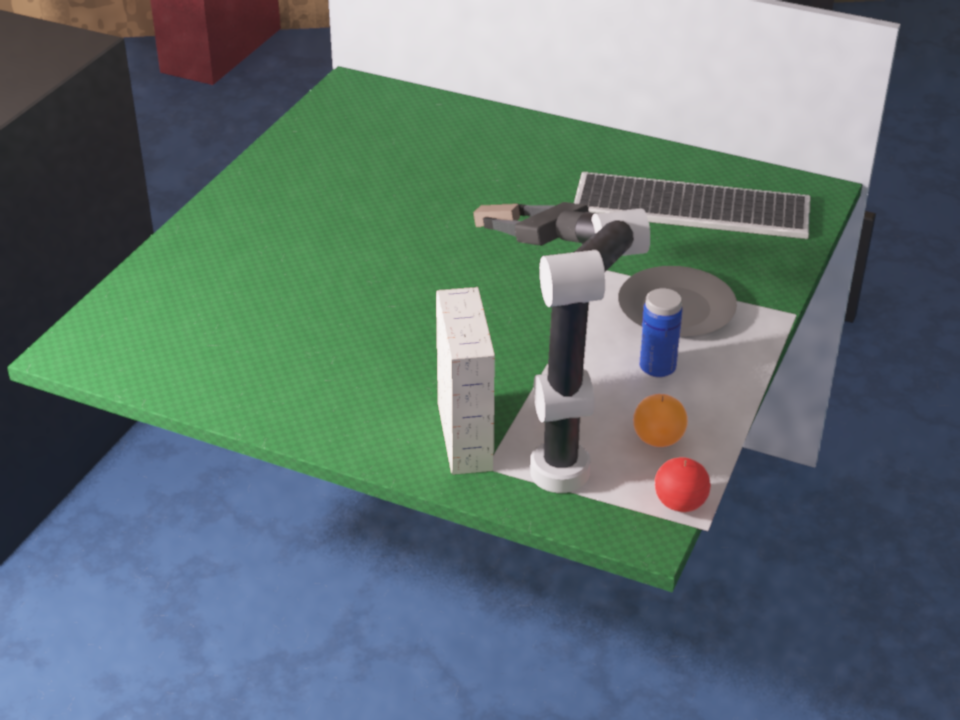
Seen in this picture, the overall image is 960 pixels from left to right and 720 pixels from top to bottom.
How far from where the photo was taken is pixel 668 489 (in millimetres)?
2249

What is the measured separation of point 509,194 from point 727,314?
1.774ft

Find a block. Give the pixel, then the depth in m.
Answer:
[497,213], 2.549 m

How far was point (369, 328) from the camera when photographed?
263.3 centimetres

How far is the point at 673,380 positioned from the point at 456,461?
417mm

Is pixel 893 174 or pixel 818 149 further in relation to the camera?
pixel 893 174

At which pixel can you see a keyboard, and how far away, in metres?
(698, 204), 2.907 metres

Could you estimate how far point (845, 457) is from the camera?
3.483 metres

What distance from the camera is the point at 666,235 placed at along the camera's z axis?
9.369ft

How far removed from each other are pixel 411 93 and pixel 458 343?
1.165 meters

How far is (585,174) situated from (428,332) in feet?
1.844

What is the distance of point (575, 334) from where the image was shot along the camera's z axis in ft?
7.030

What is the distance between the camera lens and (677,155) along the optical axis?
10.091 ft

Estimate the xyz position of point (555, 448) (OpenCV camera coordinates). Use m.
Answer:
(0.111, 0.130, 2.288)

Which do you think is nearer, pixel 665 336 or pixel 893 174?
pixel 665 336

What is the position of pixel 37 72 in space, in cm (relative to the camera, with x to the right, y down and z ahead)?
(-85.6, -55.6, 300.6)

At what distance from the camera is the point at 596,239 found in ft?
7.285

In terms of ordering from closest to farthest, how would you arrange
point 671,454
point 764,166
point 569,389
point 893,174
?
point 569,389, point 671,454, point 764,166, point 893,174

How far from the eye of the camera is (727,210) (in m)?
2.891
